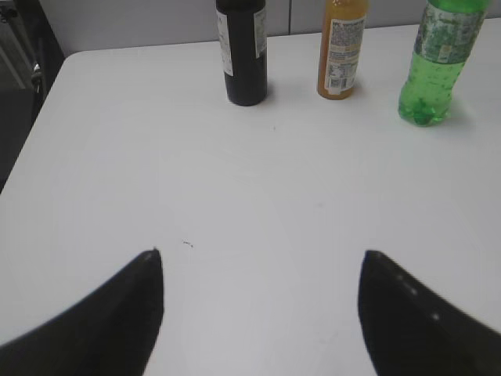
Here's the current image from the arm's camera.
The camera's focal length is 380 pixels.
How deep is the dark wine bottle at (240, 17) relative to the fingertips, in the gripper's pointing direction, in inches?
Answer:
15.1 in.
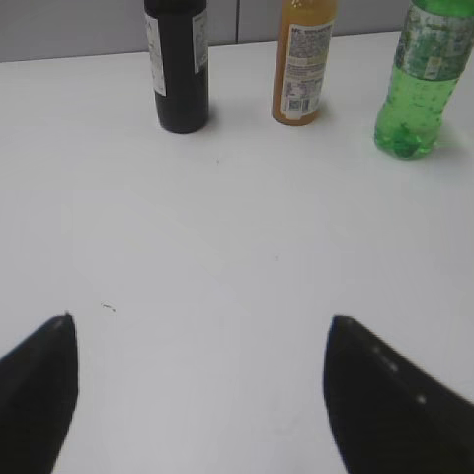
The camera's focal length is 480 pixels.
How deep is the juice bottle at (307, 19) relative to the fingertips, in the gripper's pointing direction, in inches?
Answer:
15.1 in.
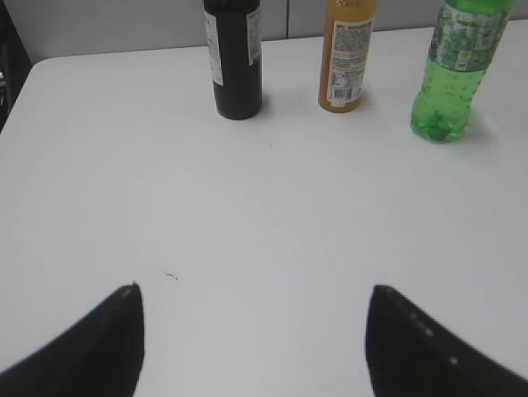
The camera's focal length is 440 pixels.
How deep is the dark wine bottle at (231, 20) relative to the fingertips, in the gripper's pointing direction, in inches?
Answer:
15.2 in.
